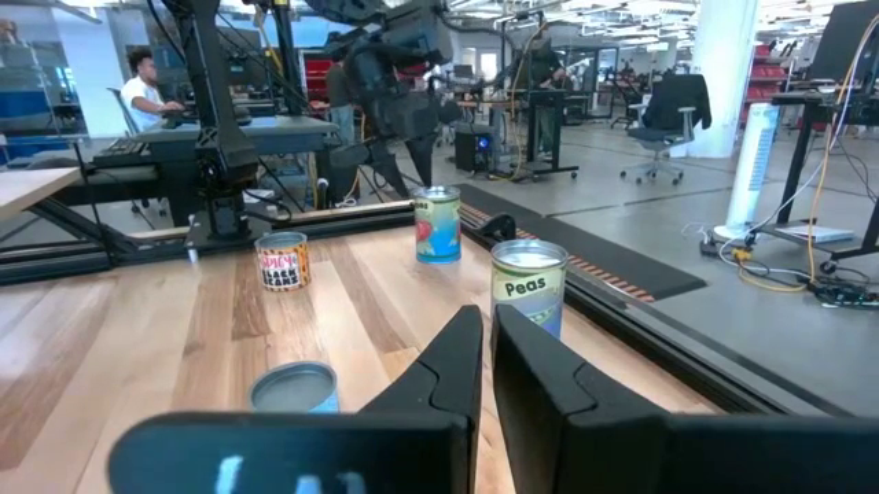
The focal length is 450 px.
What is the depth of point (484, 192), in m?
4.317
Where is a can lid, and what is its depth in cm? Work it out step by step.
Pixel: (536, 254)
Opposite edges: (492, 254), (566, 254)
Size in pixels = 566 - 492 = 74 px
Actual size ≈ 6.6 cm
Depth = focal length × actual size / size in pixels = 450 × 6.6 / 74 = 40.1 cm
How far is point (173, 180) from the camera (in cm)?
104.3
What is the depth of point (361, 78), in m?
0.536
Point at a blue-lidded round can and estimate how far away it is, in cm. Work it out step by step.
Pixel: (294, 390)
Opposite edges: (252, 387), (335, 387)
Size in pixels = 335 - 252 = 83 px
Actual size ≈ 6.5 cm
Depth = focal length × actual size / size in pixels = 450 × 6.5 / 83 = 35.2 cm
